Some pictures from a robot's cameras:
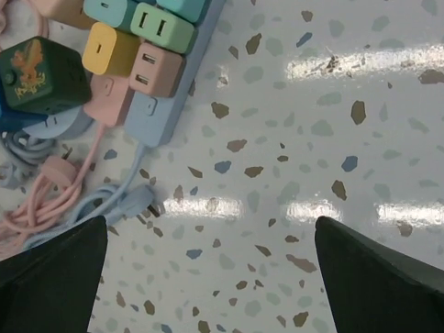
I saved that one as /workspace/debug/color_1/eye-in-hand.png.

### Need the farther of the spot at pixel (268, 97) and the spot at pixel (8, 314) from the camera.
The spot at pixel (268, 97) is the farther one.

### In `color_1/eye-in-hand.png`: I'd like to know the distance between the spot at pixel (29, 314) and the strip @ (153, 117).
It's about 285mm.

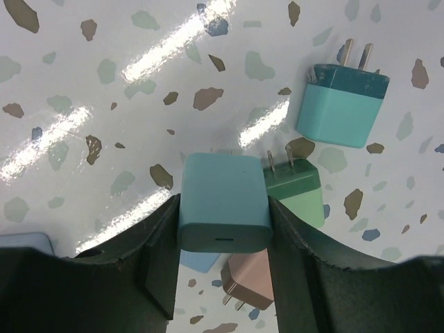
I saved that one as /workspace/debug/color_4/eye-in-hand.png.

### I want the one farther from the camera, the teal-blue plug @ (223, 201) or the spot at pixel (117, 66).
The spot at pixel (117, 66) sits farther back.

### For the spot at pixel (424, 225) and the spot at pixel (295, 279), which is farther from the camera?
the spot at pixel (424, 225)

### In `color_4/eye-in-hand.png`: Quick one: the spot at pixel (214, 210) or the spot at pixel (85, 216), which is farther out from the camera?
the spot at pixel (85, 216)

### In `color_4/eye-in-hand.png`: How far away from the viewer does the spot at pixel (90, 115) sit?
Maybe 168mm.

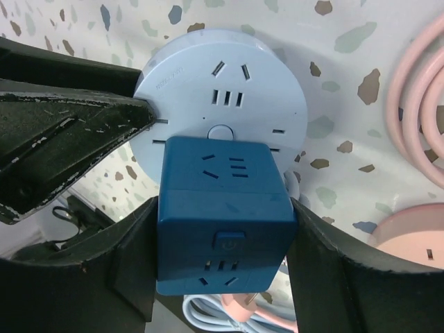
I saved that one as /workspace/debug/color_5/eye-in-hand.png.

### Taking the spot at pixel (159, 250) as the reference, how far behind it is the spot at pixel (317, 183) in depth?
About 98mm.

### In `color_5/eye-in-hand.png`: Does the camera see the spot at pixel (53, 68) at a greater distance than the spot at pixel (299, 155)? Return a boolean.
false

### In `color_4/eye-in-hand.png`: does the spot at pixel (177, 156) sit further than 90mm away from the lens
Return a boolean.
true

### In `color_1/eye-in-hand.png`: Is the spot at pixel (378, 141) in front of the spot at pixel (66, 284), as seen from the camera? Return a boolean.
false

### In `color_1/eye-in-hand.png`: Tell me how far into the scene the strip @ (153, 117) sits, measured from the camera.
357mm.

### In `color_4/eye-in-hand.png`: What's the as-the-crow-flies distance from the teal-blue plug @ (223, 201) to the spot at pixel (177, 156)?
Around 71mm, point to point.

